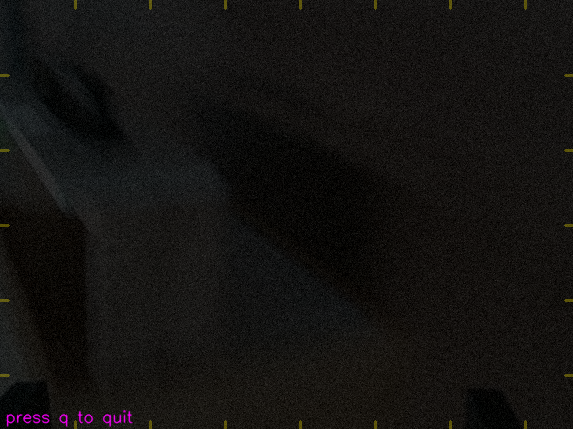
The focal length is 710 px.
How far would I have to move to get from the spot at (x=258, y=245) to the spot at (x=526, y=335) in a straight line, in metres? 0.230m
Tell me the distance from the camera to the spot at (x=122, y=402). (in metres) 0.346m
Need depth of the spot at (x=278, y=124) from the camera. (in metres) 0.523m
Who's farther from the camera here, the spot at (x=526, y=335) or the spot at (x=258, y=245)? The spot at (x=258, y=245)
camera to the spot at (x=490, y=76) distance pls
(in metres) 0.325m
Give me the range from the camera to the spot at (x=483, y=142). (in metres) 0.337m
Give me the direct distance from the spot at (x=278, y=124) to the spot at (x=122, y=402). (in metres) 0.247m
